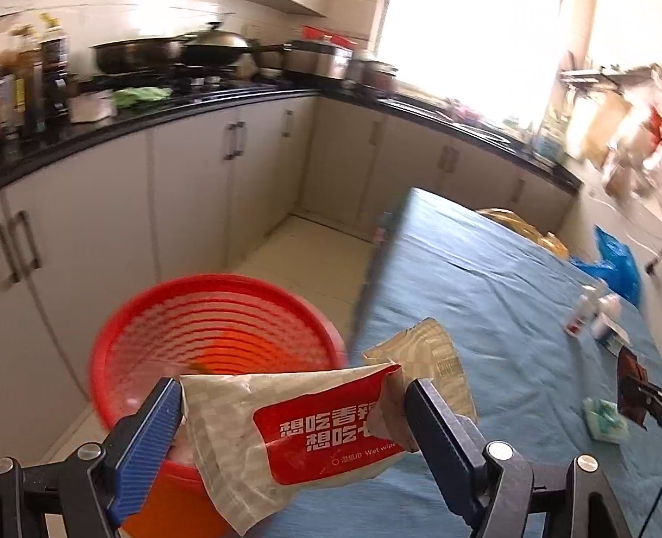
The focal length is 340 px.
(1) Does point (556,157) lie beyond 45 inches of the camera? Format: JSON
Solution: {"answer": true}
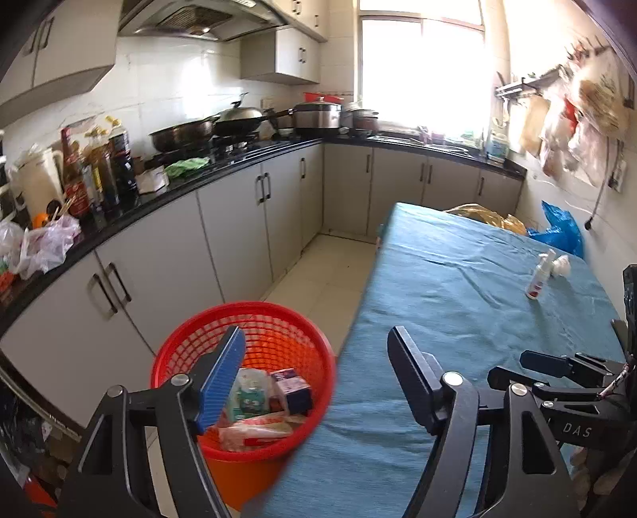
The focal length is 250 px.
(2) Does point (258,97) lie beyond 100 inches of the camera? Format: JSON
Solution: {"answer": false}
